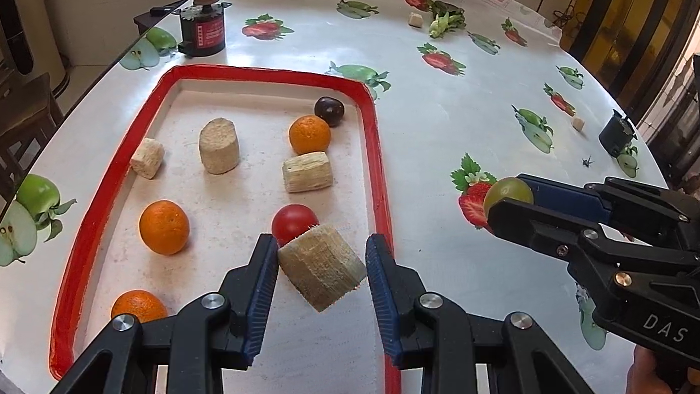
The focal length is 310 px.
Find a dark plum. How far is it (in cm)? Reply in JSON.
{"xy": [329, 110], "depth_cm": 27.9}
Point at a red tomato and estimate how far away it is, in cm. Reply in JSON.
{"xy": [294, 223], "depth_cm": 19.2}
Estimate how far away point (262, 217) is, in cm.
22.0
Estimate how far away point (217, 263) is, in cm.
19.2
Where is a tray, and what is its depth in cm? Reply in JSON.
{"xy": [376, 155], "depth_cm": 24.5}
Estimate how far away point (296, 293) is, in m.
0.187
